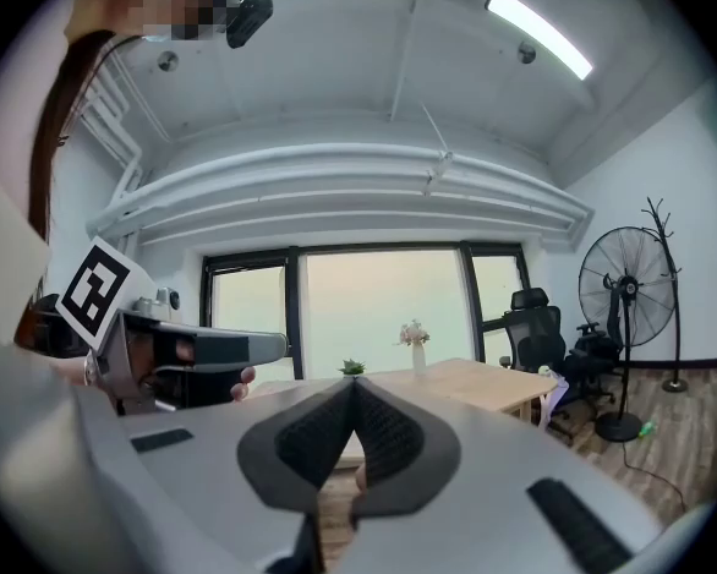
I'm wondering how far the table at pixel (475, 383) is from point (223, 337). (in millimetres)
My estimate is 1013 mm.
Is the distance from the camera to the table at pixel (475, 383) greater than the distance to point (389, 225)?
no
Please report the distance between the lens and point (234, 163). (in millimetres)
Depth: 857 mm.
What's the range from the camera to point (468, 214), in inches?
The depth is 61.2 in.
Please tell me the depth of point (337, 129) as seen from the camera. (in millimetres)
That's 1420 mm.
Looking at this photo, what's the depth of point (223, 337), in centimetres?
Looks like 11.6 cm.
